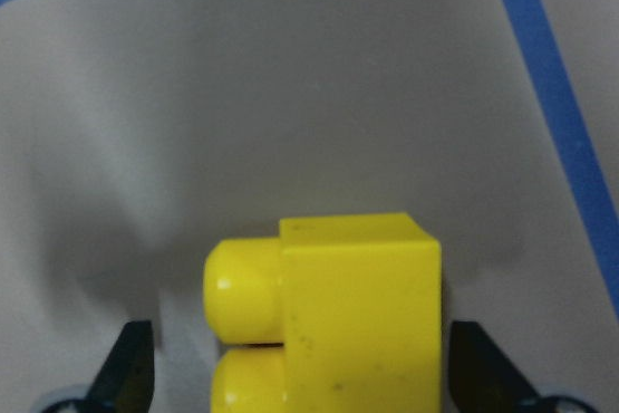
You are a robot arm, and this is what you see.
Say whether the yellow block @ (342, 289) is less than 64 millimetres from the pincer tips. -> Yes
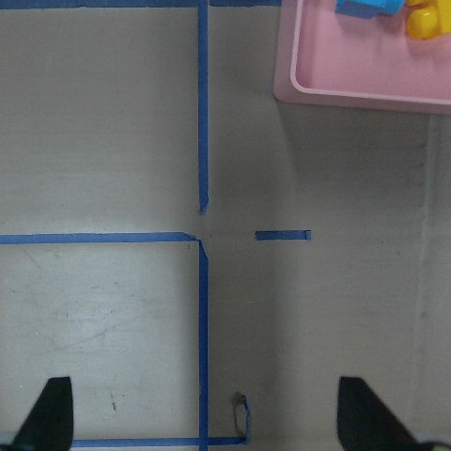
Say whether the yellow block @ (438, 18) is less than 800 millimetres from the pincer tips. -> Yes
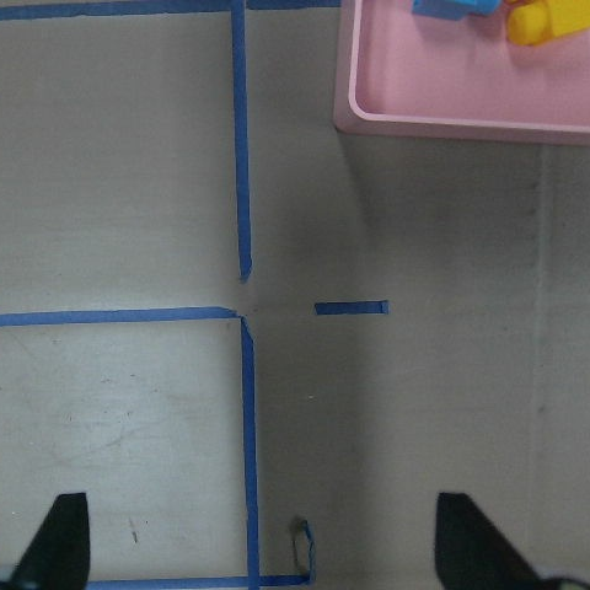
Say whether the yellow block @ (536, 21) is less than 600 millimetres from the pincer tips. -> Yes
